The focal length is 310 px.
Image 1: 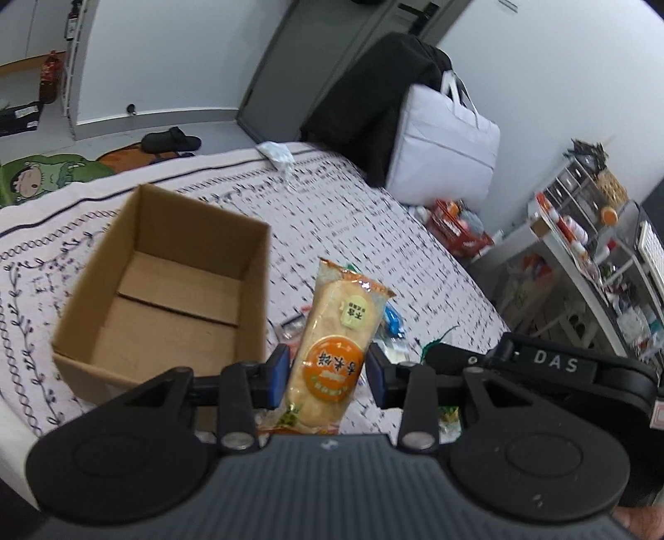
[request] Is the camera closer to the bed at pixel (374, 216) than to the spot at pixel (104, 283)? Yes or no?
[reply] no
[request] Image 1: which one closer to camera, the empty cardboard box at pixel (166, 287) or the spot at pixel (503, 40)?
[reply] the empty cardboard box at pixel (166, 287)
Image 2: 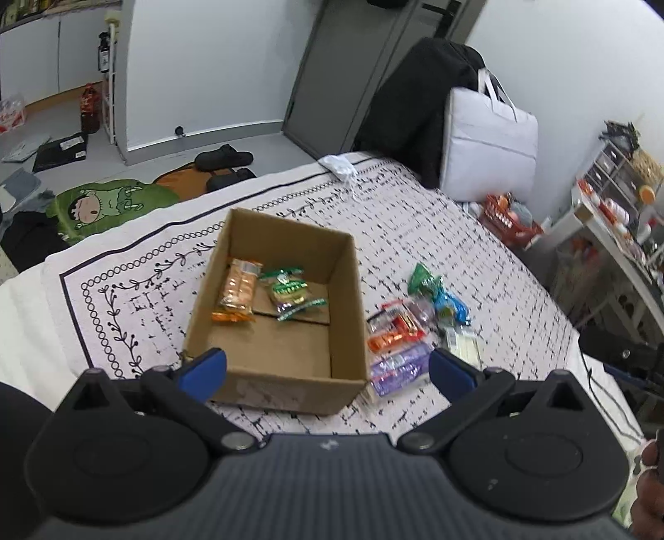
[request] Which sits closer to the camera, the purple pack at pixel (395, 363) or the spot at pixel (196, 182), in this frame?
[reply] the purple pack at pixel (395, 363)
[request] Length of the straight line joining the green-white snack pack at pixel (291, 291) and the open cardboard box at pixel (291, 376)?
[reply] 6.5 in
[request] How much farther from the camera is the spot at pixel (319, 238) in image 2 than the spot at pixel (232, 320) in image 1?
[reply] 2.2 in
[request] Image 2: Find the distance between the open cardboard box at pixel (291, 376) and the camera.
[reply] 9.2 in
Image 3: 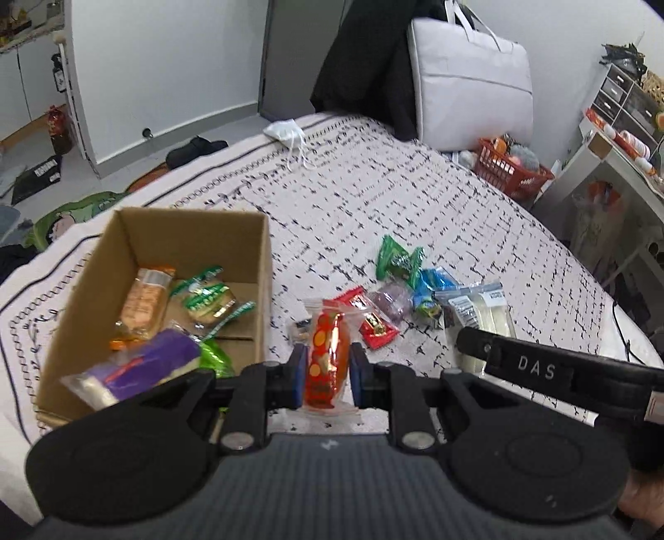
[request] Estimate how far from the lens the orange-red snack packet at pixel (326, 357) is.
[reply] 5.5 in
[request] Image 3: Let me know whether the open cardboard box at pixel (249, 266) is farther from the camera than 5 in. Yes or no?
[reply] yes
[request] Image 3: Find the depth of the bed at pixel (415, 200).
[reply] 18.0 in
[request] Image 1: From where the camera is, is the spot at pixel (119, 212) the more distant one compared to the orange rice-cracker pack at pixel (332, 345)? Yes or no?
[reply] yes
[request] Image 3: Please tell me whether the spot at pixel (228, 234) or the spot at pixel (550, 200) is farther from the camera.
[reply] the spot at pixel (550, 200)
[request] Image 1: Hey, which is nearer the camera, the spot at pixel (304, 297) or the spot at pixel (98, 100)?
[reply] the spot at pixel (304, 297)
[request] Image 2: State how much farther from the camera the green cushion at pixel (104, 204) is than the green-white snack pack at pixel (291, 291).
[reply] 22.6 in
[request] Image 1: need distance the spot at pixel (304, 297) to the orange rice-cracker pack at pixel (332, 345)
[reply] 11.3 in
